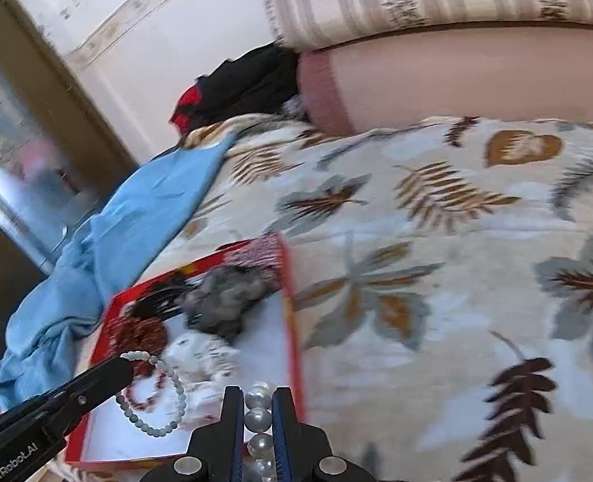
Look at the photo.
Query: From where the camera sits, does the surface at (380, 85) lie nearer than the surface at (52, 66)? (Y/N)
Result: Y
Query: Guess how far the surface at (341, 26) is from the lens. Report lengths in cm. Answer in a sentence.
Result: The surface at (341, 26) lies at roughly 55.1 centimetres from the camera.
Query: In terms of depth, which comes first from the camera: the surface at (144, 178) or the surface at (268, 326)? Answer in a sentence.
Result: Comparing the surface at (144, 178) and the surface at (268, 326), the smaller distance from the camera belongs to the surface at (268, 326).
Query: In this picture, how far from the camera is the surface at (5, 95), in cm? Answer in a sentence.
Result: The camera sees the surface at (5, 95) at a depth of 82.5 centimetres.
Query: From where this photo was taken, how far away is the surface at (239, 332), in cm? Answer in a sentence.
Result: From where the picture was taken, the surface at (239, 332) is about 33.8 centimetres away.
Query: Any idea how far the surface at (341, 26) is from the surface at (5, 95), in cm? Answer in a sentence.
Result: Measured in 3D, the distance from the surface at (341, 26) to the surface at (5, 95) is 110.4 centimetres.
